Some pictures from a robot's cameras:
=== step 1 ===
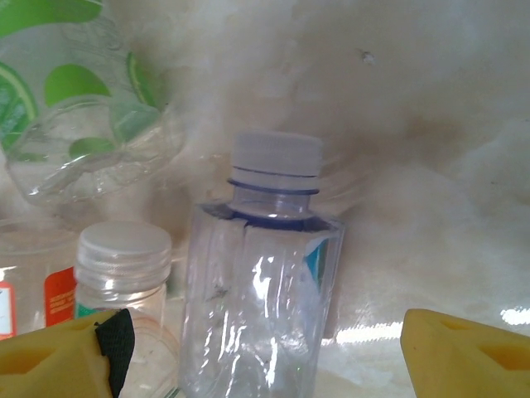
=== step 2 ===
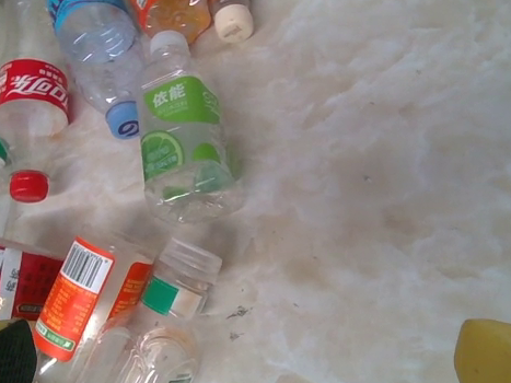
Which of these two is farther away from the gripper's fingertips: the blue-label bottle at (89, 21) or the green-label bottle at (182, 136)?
The blue-label bottle
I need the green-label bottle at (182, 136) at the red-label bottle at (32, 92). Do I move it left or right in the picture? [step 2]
Left
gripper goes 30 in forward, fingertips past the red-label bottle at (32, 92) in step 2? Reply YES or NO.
YES
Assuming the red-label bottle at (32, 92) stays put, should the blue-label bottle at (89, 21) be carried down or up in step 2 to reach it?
Down
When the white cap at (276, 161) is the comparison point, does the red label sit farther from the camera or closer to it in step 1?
Farther
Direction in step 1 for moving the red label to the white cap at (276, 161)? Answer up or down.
Up
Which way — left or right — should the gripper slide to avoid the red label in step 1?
Right
